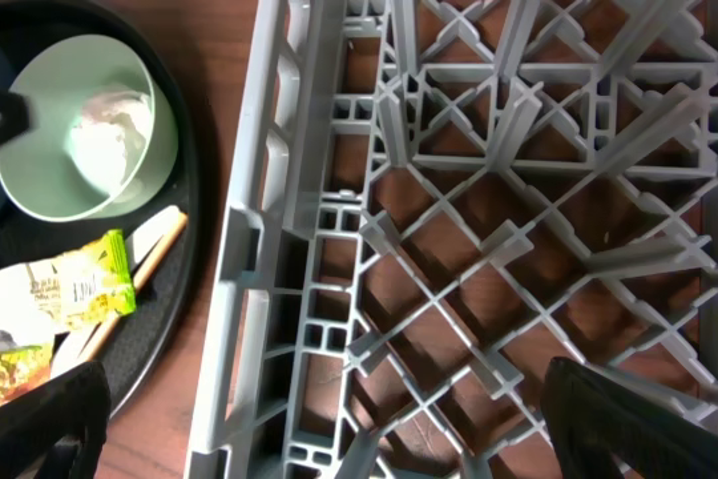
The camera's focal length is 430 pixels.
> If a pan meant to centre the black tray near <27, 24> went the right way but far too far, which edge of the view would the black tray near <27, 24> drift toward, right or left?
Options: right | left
right
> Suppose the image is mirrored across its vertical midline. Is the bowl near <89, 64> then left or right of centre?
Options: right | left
right
